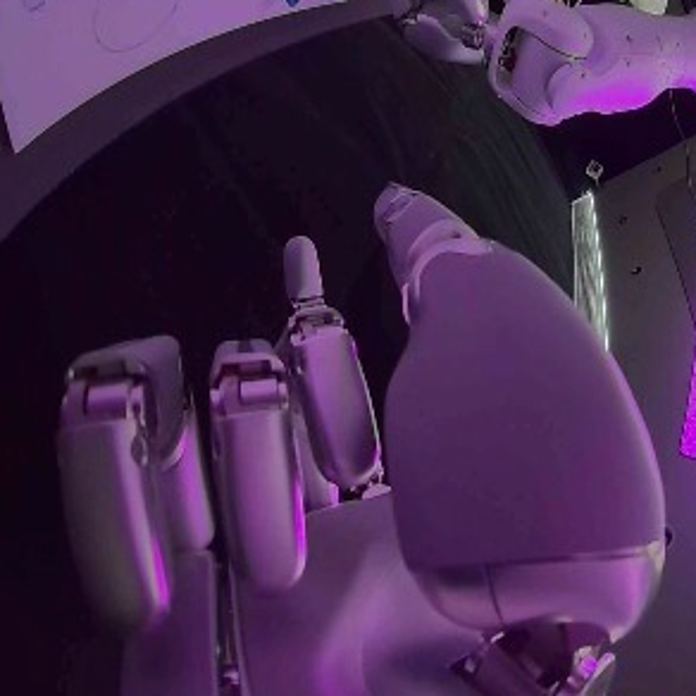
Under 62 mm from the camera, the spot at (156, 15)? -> no
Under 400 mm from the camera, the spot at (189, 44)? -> yes
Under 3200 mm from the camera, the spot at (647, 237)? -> yes
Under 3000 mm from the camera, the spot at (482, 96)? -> yes
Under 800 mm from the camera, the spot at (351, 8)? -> yes
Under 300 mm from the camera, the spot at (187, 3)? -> yes
